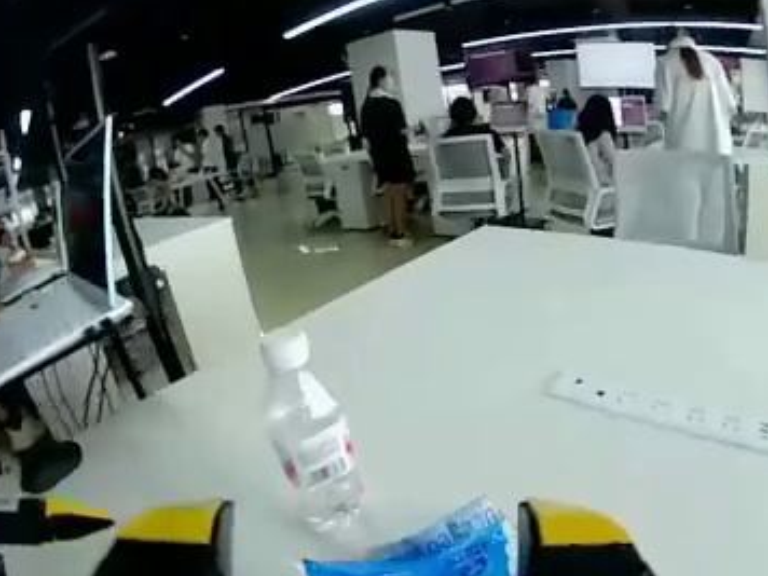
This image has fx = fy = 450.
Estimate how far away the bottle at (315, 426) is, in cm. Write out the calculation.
Actual size ≈ 5.4 cm
Endpoints: (272, 441), (343, 417)
Apparent size = √((343 − 272)² + (441 − 417)²) = 75 px
Distance from the camera = focal length × actual size ÷ apparent size = 450 × 5.4 ÷ 75 = 32.4 cm
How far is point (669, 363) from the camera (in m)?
0.467
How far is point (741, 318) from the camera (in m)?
0.511
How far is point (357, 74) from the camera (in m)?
5.552
